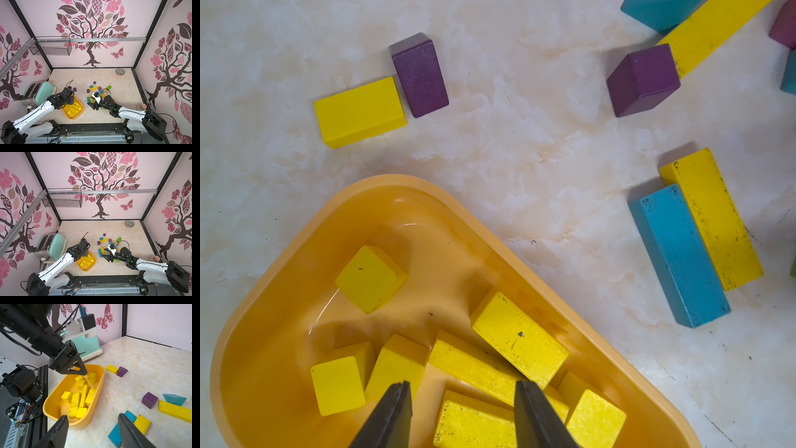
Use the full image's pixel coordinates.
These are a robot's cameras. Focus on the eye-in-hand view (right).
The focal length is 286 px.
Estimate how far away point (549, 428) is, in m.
0.071
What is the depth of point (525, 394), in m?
0.087
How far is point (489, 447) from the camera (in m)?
0.186
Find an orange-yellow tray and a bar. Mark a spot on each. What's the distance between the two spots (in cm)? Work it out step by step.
Orange-yellow tray: pixel (255, 339), depth ≈ 16.3 cm
Bar: pixel (713, 217), depth ≈ 19.7 cm
Difference across the image ≈ 30.0 cm
Depth difference = 19.7 - 16.3 = 3.4 cm
Total distance = √(difference across the image² + depth difference²) = √(30.0² + 3.4²) = 30.2 cm
